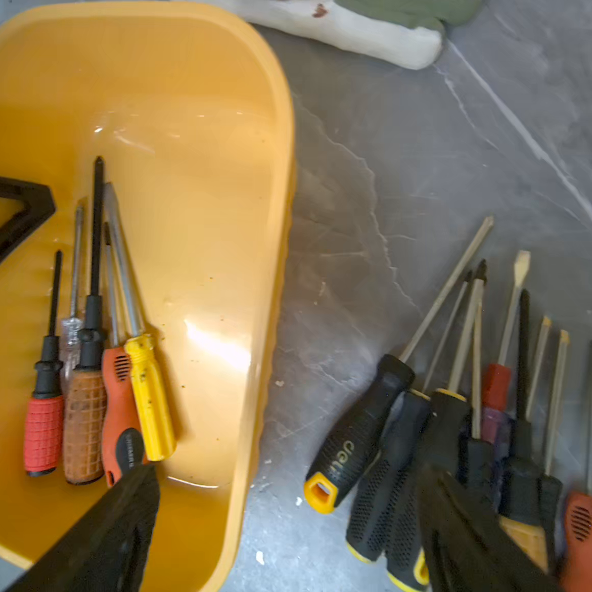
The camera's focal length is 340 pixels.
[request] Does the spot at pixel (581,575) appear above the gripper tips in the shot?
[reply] No
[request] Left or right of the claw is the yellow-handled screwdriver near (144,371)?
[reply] Left
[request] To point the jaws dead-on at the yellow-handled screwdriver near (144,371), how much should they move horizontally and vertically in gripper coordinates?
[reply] Left: 7.7 centimetres and down: 4.3 centimetres
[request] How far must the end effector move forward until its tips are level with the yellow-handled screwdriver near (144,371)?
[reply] About 9.6 centimetres
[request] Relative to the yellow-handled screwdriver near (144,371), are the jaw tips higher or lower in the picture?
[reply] Lower
